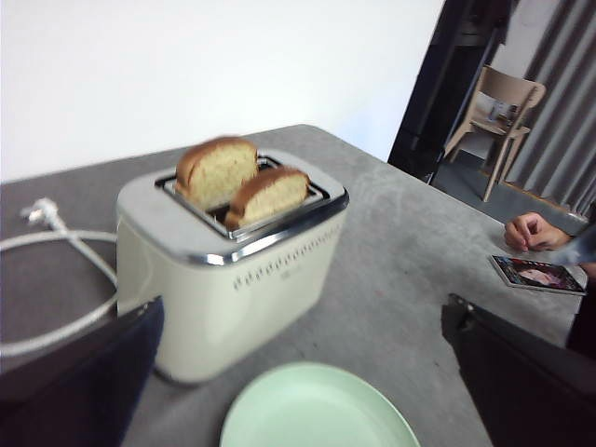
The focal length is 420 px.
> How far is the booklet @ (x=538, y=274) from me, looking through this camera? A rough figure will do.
Roughly 785 mm
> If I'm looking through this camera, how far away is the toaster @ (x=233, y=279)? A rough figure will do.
Roughly 380 mm
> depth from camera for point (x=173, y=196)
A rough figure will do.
Roughly 422 mm
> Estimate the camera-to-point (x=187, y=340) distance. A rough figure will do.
Roughly 403 mm
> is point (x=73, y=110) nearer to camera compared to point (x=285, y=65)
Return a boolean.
True
